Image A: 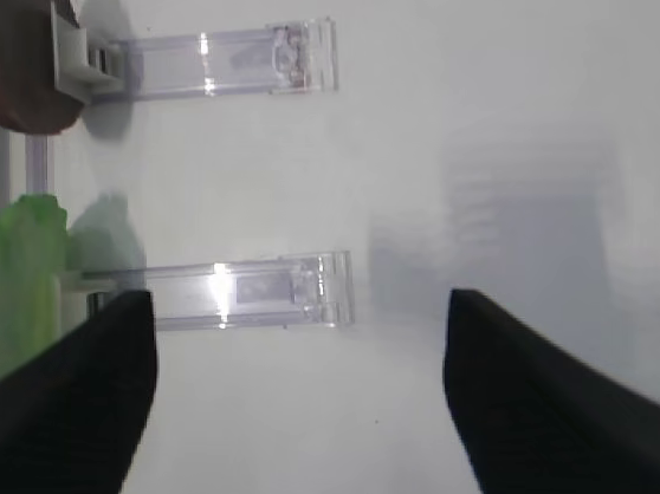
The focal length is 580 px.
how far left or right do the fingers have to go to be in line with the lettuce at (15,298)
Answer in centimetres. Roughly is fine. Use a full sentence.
The left/right gap between the gripper fingers and the lettuce at (15,298) measures 12 cm to the left.
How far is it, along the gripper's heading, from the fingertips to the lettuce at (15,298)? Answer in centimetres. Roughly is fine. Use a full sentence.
Along the tool axis, the lettuce at (15,298) sits beyond the tool tip by 11 cm.
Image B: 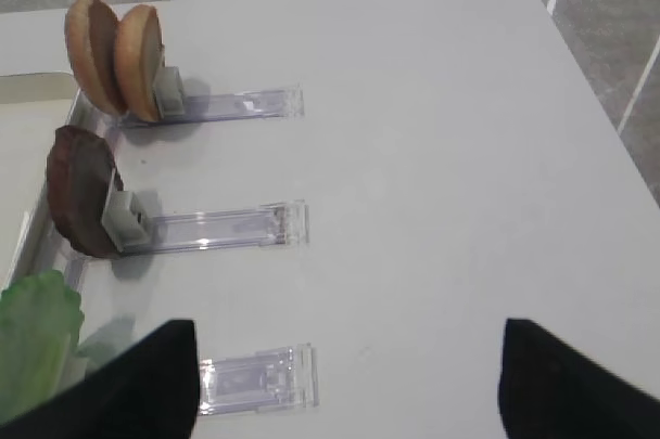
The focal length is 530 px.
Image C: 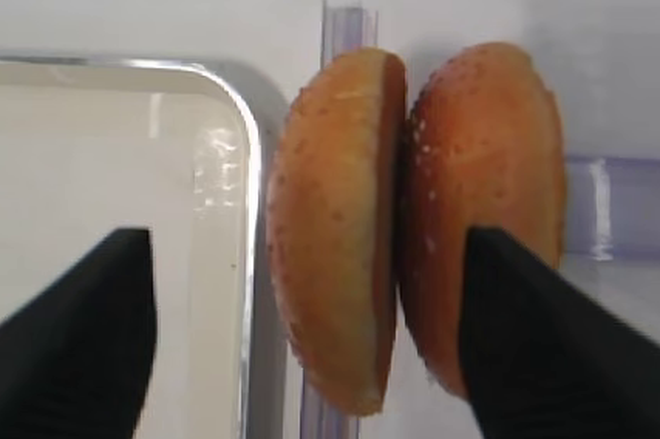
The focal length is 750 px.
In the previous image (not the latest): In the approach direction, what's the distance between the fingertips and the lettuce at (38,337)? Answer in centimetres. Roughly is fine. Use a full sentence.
The lettuce at (38,337) lies ahead of the gripper tips, along the gripper axis, by 14 cm.
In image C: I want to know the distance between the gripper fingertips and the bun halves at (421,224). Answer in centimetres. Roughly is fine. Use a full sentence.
The distance from the fingertips to the bun halves at (421,224) is 6 cm.
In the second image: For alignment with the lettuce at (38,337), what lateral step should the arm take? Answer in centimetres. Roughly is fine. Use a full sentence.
The arm's lateral step to align the jaws with the lettuce at (38,337) is 16 cm to the left.
